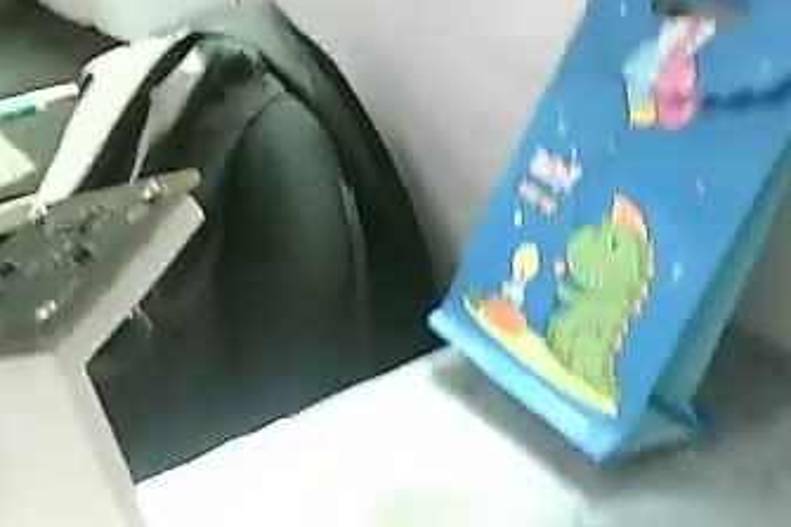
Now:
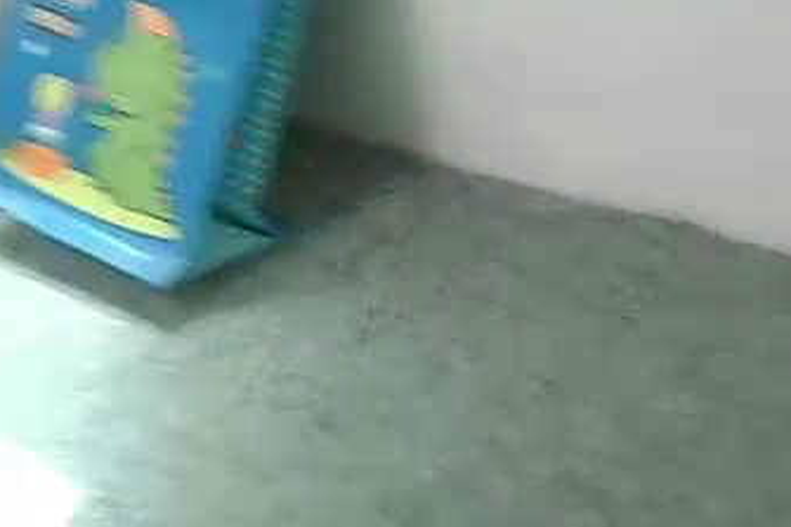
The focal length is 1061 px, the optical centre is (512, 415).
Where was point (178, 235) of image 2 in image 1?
[614, 411]
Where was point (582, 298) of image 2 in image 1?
out of view
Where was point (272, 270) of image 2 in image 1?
[691, 462]
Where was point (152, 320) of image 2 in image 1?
[580, 485]
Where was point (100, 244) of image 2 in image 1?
[544, 403]
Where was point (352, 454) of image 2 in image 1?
out of view
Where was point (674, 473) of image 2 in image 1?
out of view
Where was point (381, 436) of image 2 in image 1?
out of view
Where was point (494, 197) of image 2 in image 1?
out of view
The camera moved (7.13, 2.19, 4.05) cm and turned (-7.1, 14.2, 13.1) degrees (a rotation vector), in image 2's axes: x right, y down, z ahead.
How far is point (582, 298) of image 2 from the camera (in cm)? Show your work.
Same point in image 1: out of view, so can't triangulate
Depth by eye ≈ 49.4 cm
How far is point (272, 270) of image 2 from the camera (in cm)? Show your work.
Same point in image 1: (691, 462)
Lens distortion: small
Corrected for the turn = (691, 462) rotated by (7.1, -14.2, -13.1) degrees = (419, 319)
Shift in x = 419 - 272 = 147 px
Pixels from centre = 419 - 512 = -93 px
Depth = (focal length · move right - pixels from centre · move ahead) / shift = (1061 · 7.13 - (-93) · 4.05) / 147 = (7564.93 - (-376.65)) / 147 = 7941.58 / 147 = 54.0 cm
